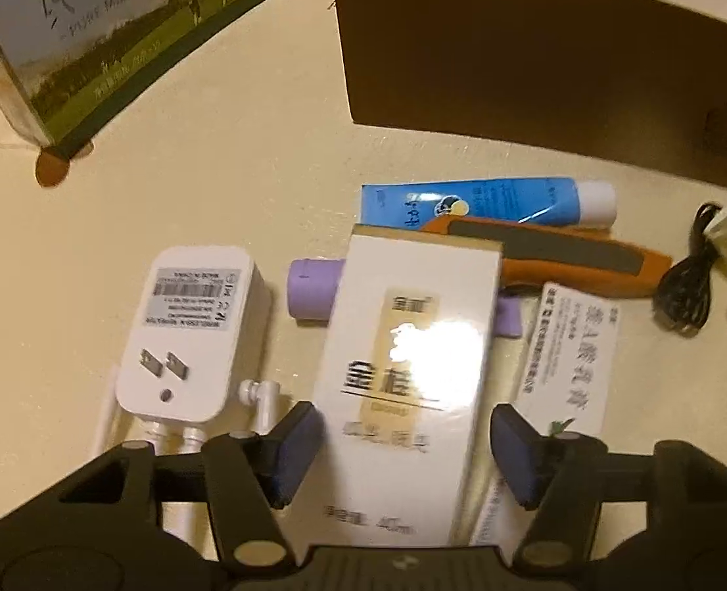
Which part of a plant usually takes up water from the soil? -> The roots
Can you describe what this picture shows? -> A black gripper reaches over a pale surface holding white boxes, a blue tube, an orange and grey handled item, a purple item, a white plug-in device and a black cable.
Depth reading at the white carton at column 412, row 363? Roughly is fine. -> 6 inches
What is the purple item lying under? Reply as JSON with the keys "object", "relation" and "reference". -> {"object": "purple item", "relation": "under", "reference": "white box in the middle"}
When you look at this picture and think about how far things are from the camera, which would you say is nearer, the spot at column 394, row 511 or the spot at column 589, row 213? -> The spot at column 394, row 511
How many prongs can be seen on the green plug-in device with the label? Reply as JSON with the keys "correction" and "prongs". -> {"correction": "The plug-in device is white, not green.", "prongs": 2}
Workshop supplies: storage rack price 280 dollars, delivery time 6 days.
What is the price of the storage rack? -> 280 dollars
